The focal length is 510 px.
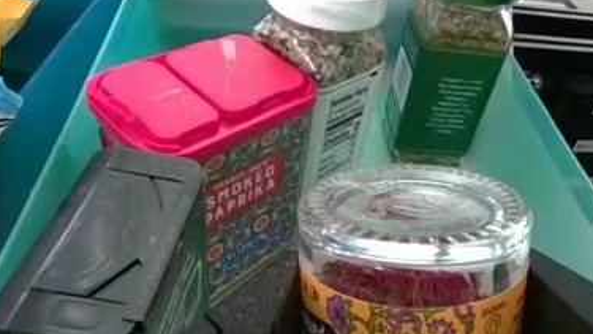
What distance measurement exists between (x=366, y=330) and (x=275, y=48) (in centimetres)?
13.4

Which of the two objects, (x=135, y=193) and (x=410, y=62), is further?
(x=410, y=62)

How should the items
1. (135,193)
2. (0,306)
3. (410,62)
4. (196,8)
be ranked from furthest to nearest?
(196,8), (410,62), (135,193), (0,306)

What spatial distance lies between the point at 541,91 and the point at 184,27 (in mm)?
269

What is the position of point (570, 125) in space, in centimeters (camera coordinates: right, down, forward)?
(22.2, -3.4, 39.4)

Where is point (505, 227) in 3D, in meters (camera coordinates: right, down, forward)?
(0.036, 0.010, 0.084)

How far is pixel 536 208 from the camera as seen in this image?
0.683ft

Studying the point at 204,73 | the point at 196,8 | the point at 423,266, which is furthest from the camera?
the point at 196,8

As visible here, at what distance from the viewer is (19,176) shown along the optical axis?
177 millimetres

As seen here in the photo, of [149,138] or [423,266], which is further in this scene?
[149,138]

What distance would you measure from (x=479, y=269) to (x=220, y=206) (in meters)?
0.116

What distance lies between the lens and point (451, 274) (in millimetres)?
76

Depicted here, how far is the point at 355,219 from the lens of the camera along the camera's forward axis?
0.089m

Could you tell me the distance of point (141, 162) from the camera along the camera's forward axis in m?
0.141

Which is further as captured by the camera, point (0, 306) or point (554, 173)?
point (554, 173)

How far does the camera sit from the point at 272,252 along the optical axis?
218 millimetres

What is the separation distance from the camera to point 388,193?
9.8 cm

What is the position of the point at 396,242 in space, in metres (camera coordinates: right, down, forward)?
(0.016, 0.012, 0.080)

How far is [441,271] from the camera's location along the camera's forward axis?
0.076m

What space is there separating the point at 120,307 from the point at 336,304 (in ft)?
0.161

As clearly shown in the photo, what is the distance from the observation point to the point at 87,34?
0.224m

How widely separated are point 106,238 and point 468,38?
17.4 cm
